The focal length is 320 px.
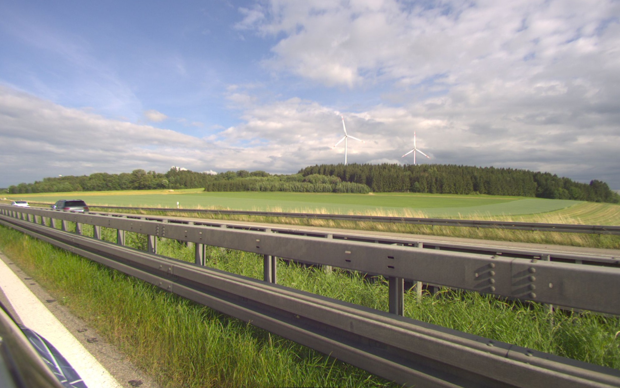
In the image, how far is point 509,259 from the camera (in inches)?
341

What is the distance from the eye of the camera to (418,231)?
611 inches

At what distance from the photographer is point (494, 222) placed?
1363 centimetres

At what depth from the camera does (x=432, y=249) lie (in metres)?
10.4

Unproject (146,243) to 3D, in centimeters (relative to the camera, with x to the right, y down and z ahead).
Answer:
(-366, 113, 742)

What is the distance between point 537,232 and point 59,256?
15464 millimetres

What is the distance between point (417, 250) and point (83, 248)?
8854 millimetres

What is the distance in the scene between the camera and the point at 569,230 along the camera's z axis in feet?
39.5

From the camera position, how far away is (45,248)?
24.1ft

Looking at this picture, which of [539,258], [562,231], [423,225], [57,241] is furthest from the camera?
[423,225]

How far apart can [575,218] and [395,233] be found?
712 cm

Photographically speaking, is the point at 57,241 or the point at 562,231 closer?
the point at 57,241

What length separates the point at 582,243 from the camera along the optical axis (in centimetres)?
1157

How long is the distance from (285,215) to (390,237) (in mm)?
9542

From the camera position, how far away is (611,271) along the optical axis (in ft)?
23.9

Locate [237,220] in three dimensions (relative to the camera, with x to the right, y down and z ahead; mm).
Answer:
(-5293, 2052, 25031)

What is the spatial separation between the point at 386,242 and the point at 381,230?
482 cm

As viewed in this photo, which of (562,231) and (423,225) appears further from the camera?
(423,225)

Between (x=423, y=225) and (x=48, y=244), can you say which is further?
(x=423, y=225)

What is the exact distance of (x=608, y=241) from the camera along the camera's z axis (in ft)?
36.8

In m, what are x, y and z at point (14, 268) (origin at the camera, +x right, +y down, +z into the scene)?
(-6.28, 1.58, 6.95)

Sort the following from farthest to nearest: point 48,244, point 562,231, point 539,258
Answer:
point 562,231, point 539,258, point 48,244

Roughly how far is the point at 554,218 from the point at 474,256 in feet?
21.4
